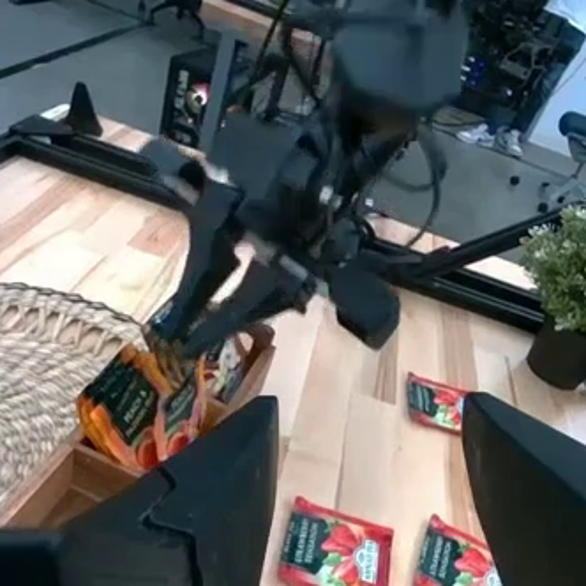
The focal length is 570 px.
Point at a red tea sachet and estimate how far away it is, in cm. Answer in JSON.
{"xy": [338, 546], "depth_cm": 39.1}
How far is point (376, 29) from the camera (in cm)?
27.0
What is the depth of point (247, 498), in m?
0.080
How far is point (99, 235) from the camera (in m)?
0.599
